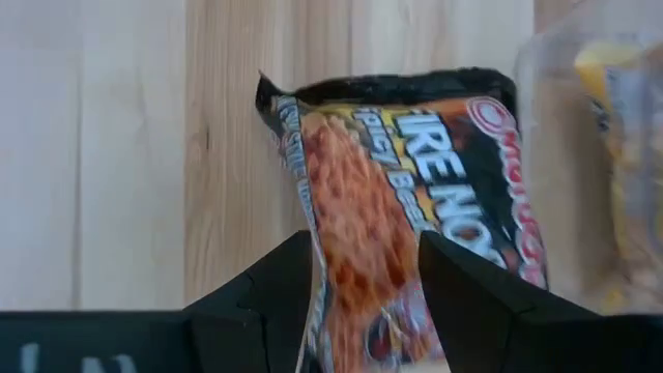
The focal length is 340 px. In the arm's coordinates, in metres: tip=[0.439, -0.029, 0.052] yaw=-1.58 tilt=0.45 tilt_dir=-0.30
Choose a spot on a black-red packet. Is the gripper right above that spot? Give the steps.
Black-red packet: at (415, 207)
Where the gripper would land: (364, 243)
Error right in the picture ≈ 0.020 m
Error up in the picture ≈ 0.012 m
Picture right, in the arm's axes = (cos(yaw), sin(yaw)) = (cos(-1.58), sin(-1.58)) = (-0.009, -1.000)
Picture up, in the arm's axes = (-sin(yaw), cos(yaw)) = (1.000, -0.009)
Move = error right × picture right + error up × picture up = 0.020 × (-0.009, -1.000) + 0.012 × (1.000, -0.009) = (0.012, -0.020) m
Target = tip + move = (0.439, -0.029) + (0.012, -0.020) = (0.451, -0.049) m
Distance to move = √(0.012² + (-0.020)²) = 0.023 m
Lined up (within 0.02 m)? 0.023 ≥ 0.02, so no
